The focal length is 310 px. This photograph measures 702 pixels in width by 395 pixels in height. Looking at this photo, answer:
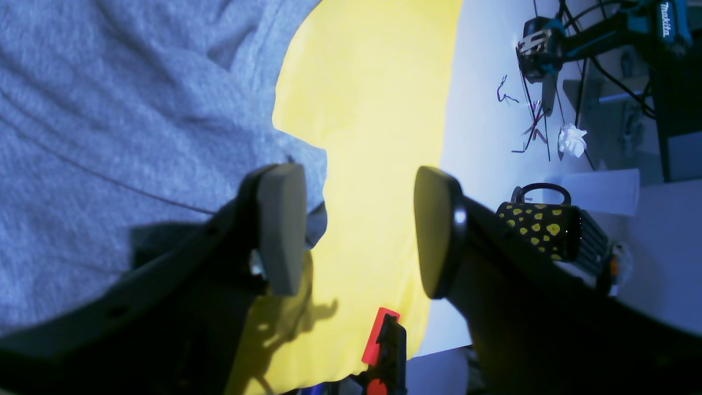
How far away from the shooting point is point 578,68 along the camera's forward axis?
76.6 cm

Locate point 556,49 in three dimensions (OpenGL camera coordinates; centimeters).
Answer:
(36.3, 26.2, -54.3)

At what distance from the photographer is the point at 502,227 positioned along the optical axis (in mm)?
80

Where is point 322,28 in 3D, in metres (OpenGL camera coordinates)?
(-0.023, 0.133, -0.246)

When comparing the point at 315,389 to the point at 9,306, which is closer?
the point at 9,306

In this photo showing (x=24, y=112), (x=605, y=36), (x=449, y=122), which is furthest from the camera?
(x=605, y=36)

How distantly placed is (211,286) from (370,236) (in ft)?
0.741

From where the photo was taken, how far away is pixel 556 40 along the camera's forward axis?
0.538m

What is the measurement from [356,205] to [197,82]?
0.510 feet

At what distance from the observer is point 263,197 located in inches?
3.35

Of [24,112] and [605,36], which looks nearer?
[24,112]

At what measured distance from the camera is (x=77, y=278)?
0.511 ft

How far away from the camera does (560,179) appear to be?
625 mm

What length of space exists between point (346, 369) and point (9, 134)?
10.74 inches

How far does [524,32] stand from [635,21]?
6.63 inches

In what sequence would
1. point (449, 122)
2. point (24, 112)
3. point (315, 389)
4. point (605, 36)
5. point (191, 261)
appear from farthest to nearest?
point (605, 36)
point (449, 122)
point (315, 389)
point (24, 112)
point (191, 261)

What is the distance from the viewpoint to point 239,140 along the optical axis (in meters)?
0.190

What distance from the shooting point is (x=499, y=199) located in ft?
1.538

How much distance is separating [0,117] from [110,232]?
65 millimetres

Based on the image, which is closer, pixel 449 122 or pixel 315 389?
pixel 315 389

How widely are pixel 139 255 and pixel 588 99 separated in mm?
1054

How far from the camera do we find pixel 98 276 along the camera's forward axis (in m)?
0.161

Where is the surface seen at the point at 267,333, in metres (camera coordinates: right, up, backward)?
(-0.061, -0.099, -0.227)
